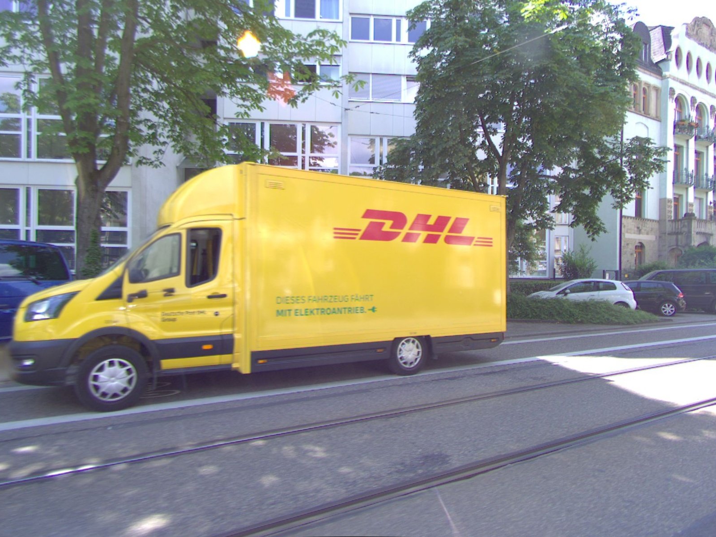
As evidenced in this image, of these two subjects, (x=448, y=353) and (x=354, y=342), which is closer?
(x=354, y=342)

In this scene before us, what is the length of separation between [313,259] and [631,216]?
31468 millimetres

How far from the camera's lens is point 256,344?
5.50 meters

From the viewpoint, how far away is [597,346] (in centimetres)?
935

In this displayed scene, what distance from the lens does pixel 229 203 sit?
5.53 metres

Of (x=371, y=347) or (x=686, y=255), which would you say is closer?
(x=371, y=347)

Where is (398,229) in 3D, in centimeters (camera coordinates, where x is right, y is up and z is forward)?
(61, 56, 658)

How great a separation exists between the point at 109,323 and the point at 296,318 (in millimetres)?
2121

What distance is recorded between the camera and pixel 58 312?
15.0 feet

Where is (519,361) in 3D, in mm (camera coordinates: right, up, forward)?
(2788, -1549, 7586)

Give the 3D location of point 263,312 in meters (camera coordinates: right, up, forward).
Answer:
(-1.20, -0.53, 5.54)

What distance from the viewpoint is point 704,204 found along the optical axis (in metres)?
34.9

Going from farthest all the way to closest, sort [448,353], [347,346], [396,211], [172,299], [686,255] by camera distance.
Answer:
[686,255] > [448,353] > [396,211] > [347,346] > [172,299]

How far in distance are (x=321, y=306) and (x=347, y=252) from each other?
0.82 metres

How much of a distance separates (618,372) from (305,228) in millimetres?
5179

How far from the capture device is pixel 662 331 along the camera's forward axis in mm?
12003

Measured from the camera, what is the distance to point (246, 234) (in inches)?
213

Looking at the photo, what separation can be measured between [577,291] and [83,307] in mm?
17004

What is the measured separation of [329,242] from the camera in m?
5.99

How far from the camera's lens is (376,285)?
6361 mm

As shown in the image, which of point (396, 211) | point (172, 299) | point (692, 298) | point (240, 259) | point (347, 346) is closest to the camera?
point (172, 299)

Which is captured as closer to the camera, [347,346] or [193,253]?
[347,346]

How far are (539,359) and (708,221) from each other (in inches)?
1305
